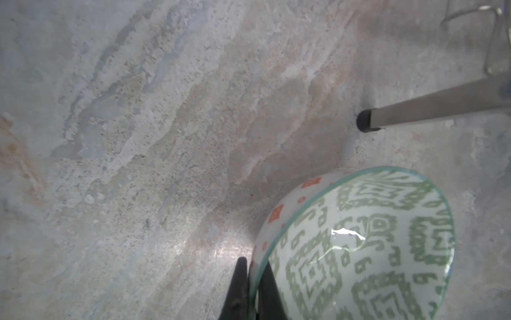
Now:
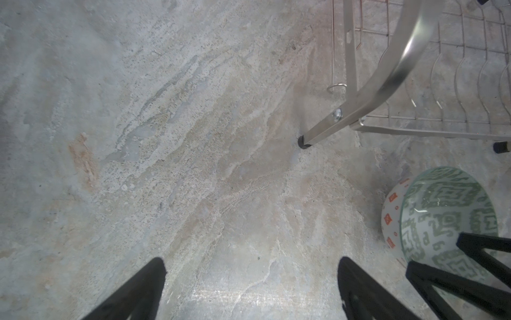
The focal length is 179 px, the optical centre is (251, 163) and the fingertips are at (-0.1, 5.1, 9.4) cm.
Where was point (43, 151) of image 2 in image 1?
out of view
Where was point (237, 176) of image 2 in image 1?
[260, 178]
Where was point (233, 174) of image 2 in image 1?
[253, 174]
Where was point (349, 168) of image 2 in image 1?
[429, 161]
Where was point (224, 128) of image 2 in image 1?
[238, 101]
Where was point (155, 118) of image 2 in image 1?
[122, 84]
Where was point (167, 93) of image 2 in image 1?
[137, 35]
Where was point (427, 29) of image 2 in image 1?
out of view
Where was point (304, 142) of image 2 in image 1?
[371, 125]
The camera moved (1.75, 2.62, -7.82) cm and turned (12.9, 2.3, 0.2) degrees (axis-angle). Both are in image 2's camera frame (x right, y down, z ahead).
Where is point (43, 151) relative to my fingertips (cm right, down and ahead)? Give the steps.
In image 1: out of view, so can't triangulate
Depth by eye ≈ 18.1 cm
Right of the camera = (x - centre x) × depth / focal length = (43 - 251) × 18.1 / 179 = -21.0 cm
Down from the camera = (y - centre y) × depth / focal length = (151 - 163) × 18.1 / 179 = -1.2 cm
From the fingertips = (right, down, depth) - fingertips = (-21.0, -1.2, 18.1) - (-0.1, 5.1, 9.4) = (-20.9, -6.3, 8.7) cm
Would the fingertips close on that exact spot? no
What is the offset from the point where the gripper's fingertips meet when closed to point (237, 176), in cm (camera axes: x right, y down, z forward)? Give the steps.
In image 1: (260, 178)
Lens distortion: small
With the camera's turn undone = (260, 178) rotated by (-12.9, -2.3, -0.2) degrees = (253, 220)
Parallax in y = 220 - 176 = 44 px
Pixels from centre = 220 - 163 = 57 px
Depth = (focal length × move down - pixels from centre × move ahead) / parallax = (179 × 2.62 - 57 × (-7.82)) / 44 = (468.98 - (-445.74)) / 44 = 914.72 / 44 = 20.8 cm
Right of the camera = (x - centre x) × depth / focal length = (237 - 251) × 20.8 / 179 = -1.6 cm
Down from the camera = (y - centre y) × depth / focal length = (176 - 163) × 20.8 / 179 = 1.5 cm
From the fingertips = (right, down, depth) - fingertips = (-1.6, 1.5, 20.8) - (-0.1, 5.1, 9.4) = (-1.5, -3.6, 11.4) cm
Would the fingertips close on that exact spot? no
